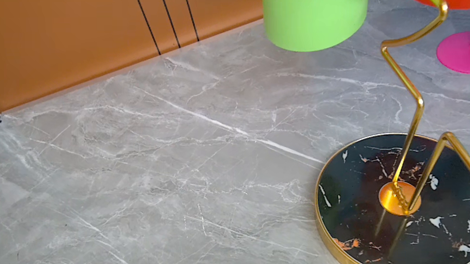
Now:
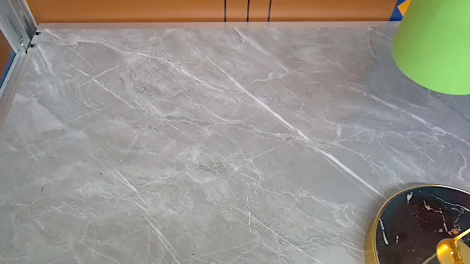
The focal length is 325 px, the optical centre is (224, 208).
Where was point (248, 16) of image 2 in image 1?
[178, 43]
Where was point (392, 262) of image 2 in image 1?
[337, 222]
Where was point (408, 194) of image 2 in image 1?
[344, 153]
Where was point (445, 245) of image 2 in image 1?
[387, 190]
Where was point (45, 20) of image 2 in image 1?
[6, 107]
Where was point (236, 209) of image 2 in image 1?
[190, 219]
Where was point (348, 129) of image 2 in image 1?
[282, 112]
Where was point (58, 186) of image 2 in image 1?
[31, 247]
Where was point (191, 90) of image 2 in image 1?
[135, 125]
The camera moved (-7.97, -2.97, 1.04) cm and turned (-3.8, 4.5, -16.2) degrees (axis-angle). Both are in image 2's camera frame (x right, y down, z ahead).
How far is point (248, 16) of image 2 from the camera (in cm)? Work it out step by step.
Same point in image 1: (178, 43)
Lens distortion: small, but non-square pixels can throw off triangulation
Estimated depth: about 54.5 cm
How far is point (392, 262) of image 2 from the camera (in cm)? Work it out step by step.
Same point in image 1: (337, 222)
Lens distortion: small
Corrected for the turn = (337, 222) rotated by (3.8, -4.5, 16.2) degrees = (304, 227)
Disparity in x = 304 - 392 = -88 px
Pixels from centre = 304 - 224 = 80 px
Depth = (focal length * move right - pixels from centre * move ahead) / disparity = (325 * (-7.97) - 80 * 1.04) / (-88) = (-2590.25 - 83.2) / (-88) = -2673.45 / (-88) = 30.4 cm
